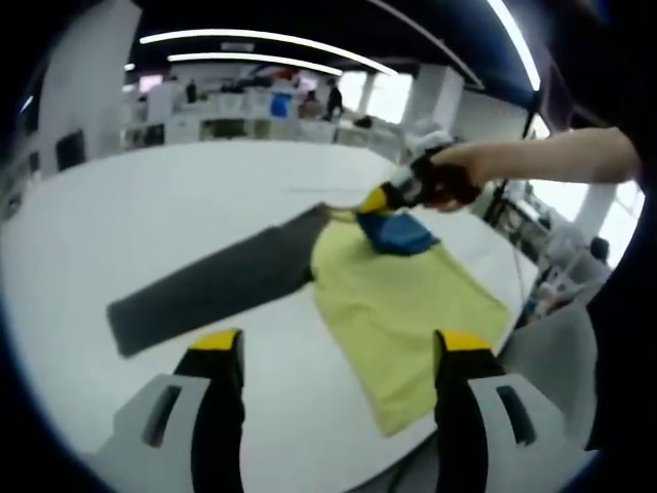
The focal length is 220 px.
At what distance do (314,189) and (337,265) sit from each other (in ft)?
1.016

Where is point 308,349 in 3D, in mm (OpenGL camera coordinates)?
(-33, -126, -227)

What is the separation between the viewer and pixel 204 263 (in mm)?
284

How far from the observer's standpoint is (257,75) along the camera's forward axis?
14.393 feet

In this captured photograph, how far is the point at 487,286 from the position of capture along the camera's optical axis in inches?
16.05

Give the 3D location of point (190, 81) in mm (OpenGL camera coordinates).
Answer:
(-3944, 4248, -3660)

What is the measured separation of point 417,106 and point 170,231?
469.6 cm

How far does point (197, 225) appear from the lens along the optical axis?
349mm

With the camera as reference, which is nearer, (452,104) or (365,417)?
(365,417)

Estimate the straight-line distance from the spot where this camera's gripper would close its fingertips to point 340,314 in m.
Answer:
0.155

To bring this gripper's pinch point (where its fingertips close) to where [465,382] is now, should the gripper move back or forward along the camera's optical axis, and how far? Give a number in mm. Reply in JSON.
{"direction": "back", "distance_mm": 65}

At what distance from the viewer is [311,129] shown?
2.238m

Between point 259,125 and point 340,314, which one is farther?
point 259,125

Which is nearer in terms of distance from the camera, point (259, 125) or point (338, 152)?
point (338, 152)

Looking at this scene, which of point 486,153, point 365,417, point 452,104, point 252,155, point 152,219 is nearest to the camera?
point 365,417

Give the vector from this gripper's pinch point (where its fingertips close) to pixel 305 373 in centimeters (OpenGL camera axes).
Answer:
(-3.2, -9.3, -7.8)

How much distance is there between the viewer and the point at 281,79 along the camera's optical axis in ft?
15.343

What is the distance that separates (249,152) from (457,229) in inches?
31.50

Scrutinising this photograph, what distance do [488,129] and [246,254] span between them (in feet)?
16.924

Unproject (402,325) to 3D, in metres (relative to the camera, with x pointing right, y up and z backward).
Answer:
(0.092, -0.119, -0.279)

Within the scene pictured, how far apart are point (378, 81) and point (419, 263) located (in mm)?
6160

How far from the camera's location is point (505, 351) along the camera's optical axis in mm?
263

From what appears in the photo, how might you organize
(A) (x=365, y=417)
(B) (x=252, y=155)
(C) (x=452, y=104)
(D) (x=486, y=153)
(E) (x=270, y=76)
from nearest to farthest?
1. (A) (x=365, y=417)
2. (D) (x=486, y=153)
3. (B) (x=252, y=155)
4. (C) (x=452, y=104)
5. (E) (x=270, y=76)

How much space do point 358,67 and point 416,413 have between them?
6.914m

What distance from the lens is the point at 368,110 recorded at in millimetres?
5183

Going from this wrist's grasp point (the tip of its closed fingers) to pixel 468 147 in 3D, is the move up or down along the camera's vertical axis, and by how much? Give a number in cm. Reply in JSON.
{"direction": "up", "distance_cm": 17.7}

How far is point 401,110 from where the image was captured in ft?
14.508
